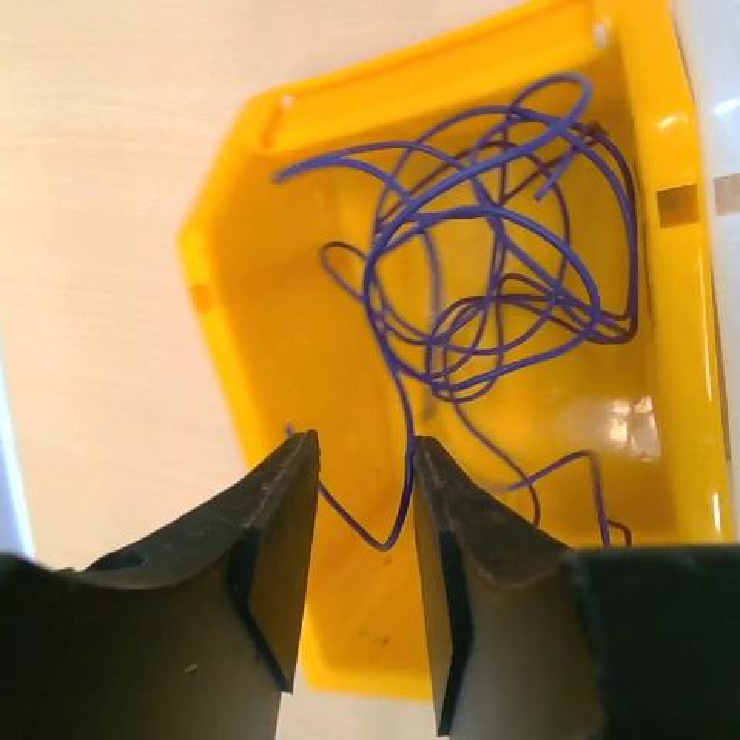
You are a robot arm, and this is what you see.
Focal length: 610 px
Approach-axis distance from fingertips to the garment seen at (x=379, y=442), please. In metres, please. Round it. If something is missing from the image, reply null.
null
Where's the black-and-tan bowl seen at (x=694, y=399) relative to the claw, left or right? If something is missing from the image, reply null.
null
